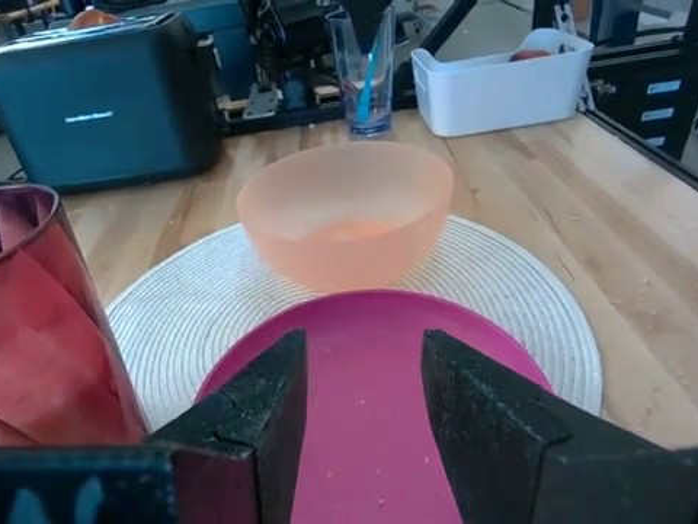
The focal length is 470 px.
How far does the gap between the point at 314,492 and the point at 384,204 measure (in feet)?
0.897

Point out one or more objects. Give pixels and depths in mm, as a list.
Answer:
- magenta bowl [362,435]: 267 mm
- cup [362,66]: 597 mm

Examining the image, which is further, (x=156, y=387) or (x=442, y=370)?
(x=156, y=387)

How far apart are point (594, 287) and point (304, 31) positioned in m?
0.494

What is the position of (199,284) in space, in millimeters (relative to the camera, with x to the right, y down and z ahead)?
(-130, 20, 403)

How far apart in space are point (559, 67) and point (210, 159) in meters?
0.428

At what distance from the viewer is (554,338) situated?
0.312 m

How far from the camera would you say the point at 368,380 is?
0.299 m

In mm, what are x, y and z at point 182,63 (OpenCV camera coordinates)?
(-190, -226, 526)

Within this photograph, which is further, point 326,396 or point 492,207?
point 492,207

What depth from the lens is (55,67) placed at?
49.4cm

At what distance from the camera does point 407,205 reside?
0.430m

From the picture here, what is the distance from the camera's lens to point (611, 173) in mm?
480

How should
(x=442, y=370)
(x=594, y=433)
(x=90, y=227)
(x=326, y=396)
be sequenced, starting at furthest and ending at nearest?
(x=90, y=227), (x=326, y=396), (x=442, y=370), (x=594, y=433)

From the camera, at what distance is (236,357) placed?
0.291m

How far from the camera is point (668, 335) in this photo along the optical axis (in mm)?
306

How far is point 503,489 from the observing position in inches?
2.73

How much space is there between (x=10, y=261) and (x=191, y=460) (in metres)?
0.175
